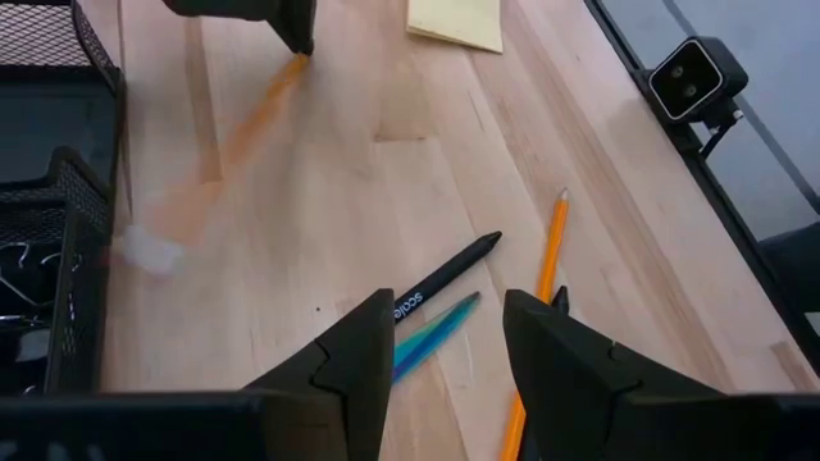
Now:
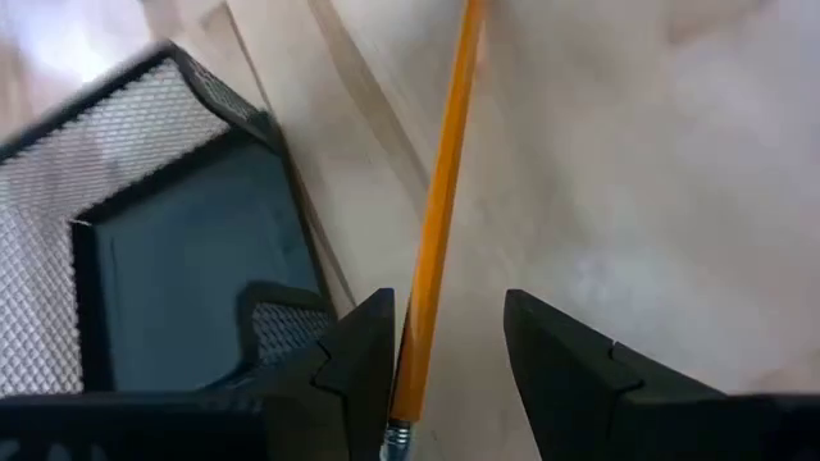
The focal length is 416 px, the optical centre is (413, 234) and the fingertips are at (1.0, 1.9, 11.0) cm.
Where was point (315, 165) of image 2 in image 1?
[142, 117]
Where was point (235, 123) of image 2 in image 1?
[96, 63]
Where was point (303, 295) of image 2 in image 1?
[96, 179]
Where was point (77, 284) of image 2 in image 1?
out of view
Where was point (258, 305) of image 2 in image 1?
[63, 162]
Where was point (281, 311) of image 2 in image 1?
[76, 177]
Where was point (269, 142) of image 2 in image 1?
[113, 88]
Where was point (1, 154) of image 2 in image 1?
out of view
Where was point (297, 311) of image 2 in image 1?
[88, 185]
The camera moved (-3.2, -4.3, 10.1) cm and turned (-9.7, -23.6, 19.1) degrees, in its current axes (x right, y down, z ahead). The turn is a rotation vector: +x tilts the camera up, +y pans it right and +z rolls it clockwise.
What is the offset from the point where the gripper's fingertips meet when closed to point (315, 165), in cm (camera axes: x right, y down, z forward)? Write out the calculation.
Match in image 1: (142, 117)
Lens distortion: small
Without the rotation = (142, 117) rotated by (9.7, 23.6, -19.1) degrees = (305, 123)
Shift in y = 123 − 165 = -42 px
Pixels from centre = 123 − 234 = -111 px
Depth = (focal length × move down − pixels from centre × move ahead) / shift = (416 × (-4.3) − (-111) × 10.1) / (-42) = (-1788.8 − (-1121.1)) / (-42) = -667.7 / (-42) = 15.9 cm
Right of the camera = (x − centre x) × depth / focal length = (315 − 413) × 15.9 / 416 = -3.7 cm
Down from the camera = (y − centre y) × depth / focal length = (165 − 234) × 15.9 / 416 = -2.6 cm
From the fingertips = (right, down, depth) − fingertips = (-3.7, -2.6, 15.9) − (1.0, 1.9, 11.0) = (-4.7, -4.5, 4.9) cm
Between the fingers? no
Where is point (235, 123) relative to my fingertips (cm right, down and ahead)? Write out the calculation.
Match in image 1: (96, 63)
Lens distortion: small
Without the rotation = (96, 63) rotated by (9.7, 23.6, -19.1) degrees = (259, 95)
Shift in y = 95 − 123 = -28 px
Pixels from centre = 95 − 234 = -139 px
Depth = (focal length × move down − pixels from centre × move ahead) / shift = (416 × (-4.3) − (-139) × 10.1) / (-28) = (-1788.8 − (-1403.9)) / (-28) = -384.9 / (-28) = 13.7 cm
Right of the camera = (x − centre x) × depth / focal length = (235 − 413) × 13.7 / 416 = -5.9 cm
Down from the camera = (y − centre y) × depth / focal length = (123 − 234) × 13.7 / 416 = -3.7 cm
From the fingertips = (right, down, depth) − fingertips = (-5.9, -3.7, 13.7) − (1.0, 1.9, 11.0) = (-6.9, -5.6, 2.7) cm
Between the fingers? no
